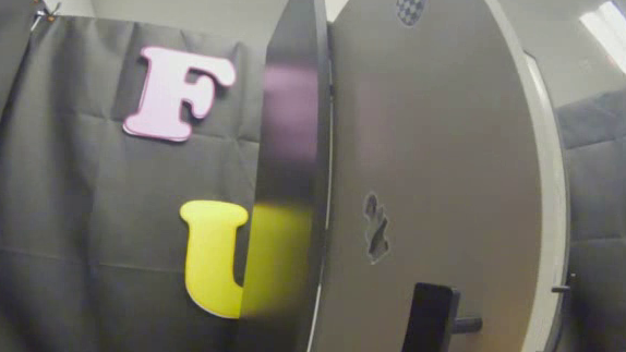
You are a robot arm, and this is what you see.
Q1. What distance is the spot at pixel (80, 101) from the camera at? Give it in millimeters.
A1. 732 mm or so.

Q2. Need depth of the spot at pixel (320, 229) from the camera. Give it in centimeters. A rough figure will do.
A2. The spot at pixel (320, 229) sits about 36 cm away.

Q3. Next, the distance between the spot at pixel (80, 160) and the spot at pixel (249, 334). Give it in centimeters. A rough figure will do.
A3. Just about 59 cm.

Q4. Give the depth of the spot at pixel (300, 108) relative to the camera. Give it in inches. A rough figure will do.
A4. Close to 18 in.

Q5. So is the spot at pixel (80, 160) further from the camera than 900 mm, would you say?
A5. no

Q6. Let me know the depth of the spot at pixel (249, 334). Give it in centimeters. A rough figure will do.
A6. Looks like 50 cm.

